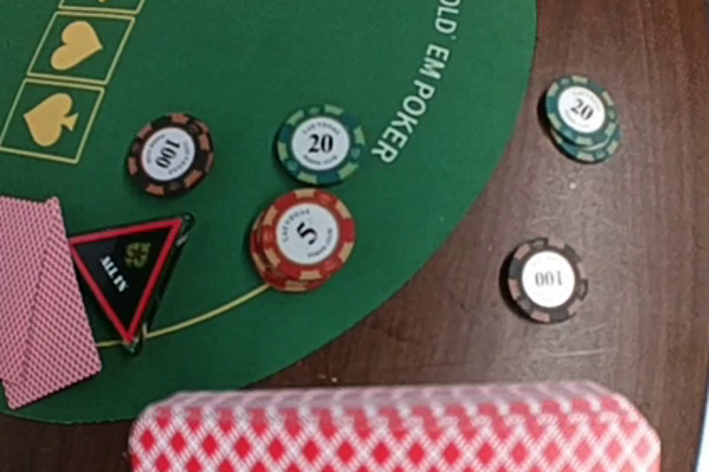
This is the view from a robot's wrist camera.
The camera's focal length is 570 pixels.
| width (the smaller chip located at (543, 276)) (cm) | 3.9 |
| the triangular marker depth from viewpoint (cm) | 23.6 |
